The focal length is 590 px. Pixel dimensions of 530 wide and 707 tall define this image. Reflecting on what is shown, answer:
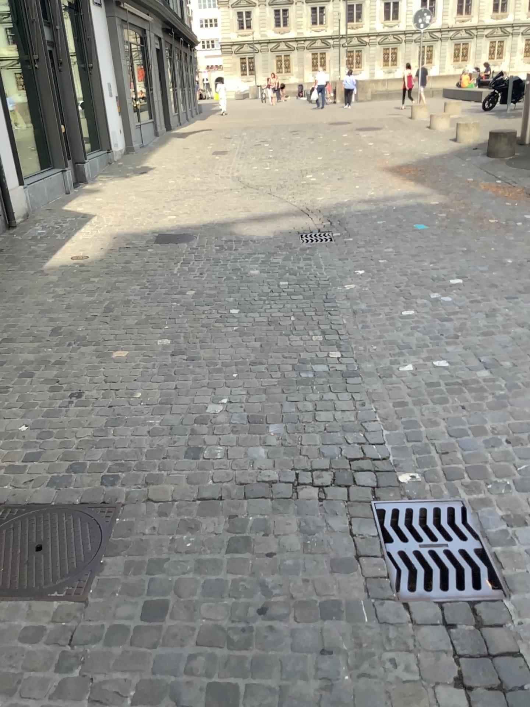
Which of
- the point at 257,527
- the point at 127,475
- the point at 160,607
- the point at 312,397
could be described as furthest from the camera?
the point at 312,397

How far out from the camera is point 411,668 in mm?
1705

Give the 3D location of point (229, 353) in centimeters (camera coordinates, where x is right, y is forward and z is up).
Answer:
(-22, 376, -5)

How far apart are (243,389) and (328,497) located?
1.02 meters

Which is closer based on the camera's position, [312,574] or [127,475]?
[312,574]

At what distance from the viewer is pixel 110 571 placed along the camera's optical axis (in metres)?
2.08

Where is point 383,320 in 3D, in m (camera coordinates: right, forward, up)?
(0.86, 4.18, 0.18)

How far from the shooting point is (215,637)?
1807 millimetres

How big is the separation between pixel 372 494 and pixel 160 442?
105cm

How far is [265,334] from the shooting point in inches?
159

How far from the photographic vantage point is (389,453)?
2.72 m

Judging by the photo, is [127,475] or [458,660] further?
[127,475]

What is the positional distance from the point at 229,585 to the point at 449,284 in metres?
3.44

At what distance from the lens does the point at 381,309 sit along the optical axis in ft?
14.4

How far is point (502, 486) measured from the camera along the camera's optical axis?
2.44 meters

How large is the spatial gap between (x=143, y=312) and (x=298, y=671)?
3.19m

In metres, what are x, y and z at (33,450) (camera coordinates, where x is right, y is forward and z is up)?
(-1.11, 2.82, -0.50)

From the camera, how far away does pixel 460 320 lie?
4.04 m

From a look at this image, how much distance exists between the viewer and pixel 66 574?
6.81 ft

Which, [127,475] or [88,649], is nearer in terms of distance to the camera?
[88,649]

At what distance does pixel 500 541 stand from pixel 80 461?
1826 mm

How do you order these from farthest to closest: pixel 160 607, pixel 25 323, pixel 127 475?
pixel 25 323 > pixel 127 475 > pixel 160 607

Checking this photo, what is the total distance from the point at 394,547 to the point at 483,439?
2.73ft
